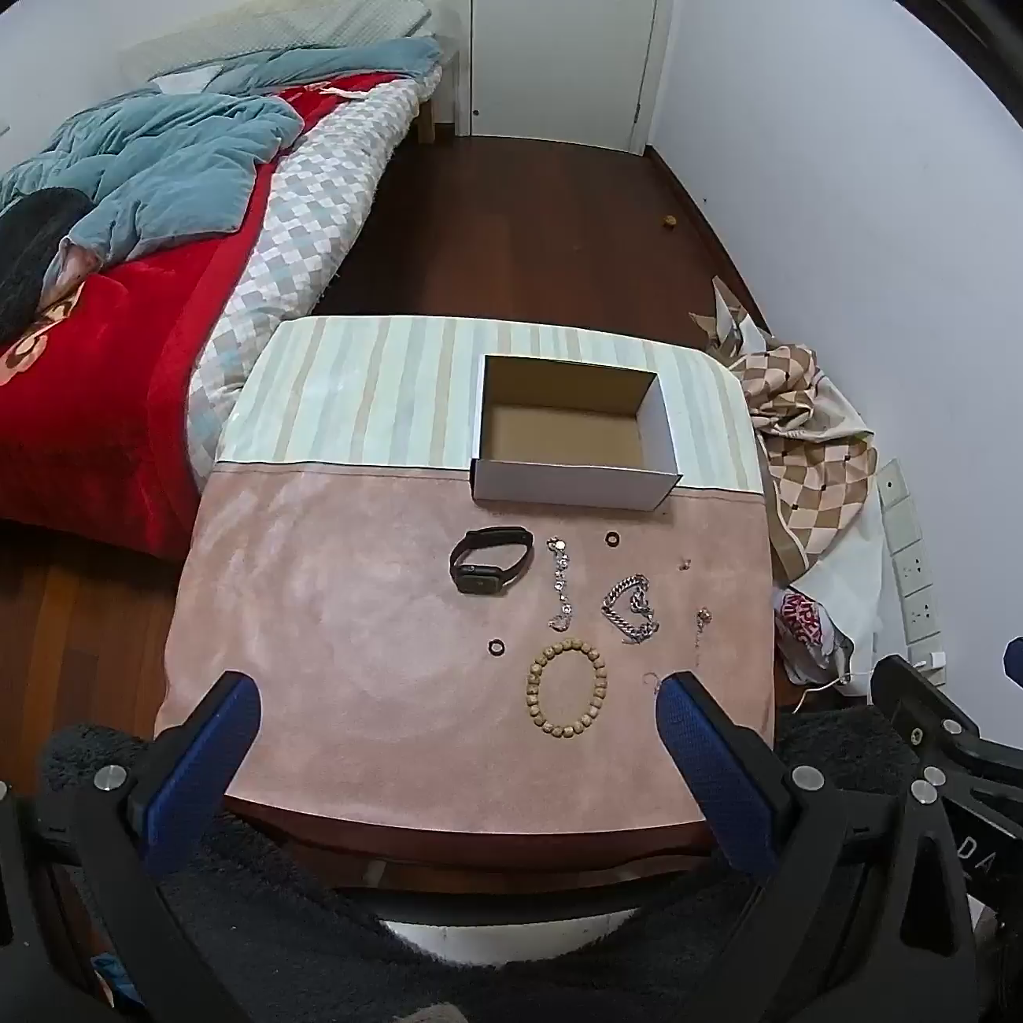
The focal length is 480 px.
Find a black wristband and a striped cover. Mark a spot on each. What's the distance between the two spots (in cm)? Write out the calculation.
Black wristband: pixel (480, 581), depth ≈ 39.7 cm
Striped cover: pixel (335, 389), depth ≈ 50.3 cm
Difference in the image plane ≈ 25.0 cm
Depth difference = 50.3 − 39.7 = 10.6 cm
Distance = √(difference in the image plane² + depth difference²) = √(25.0² + 10.6²) = 27.2 cm
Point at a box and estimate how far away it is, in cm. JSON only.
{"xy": [563, 431], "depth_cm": 47.8}
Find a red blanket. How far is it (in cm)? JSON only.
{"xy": [78, 445], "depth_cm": 48.2}
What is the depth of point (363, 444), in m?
0.47
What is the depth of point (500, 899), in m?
0.34
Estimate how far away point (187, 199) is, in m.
0.54
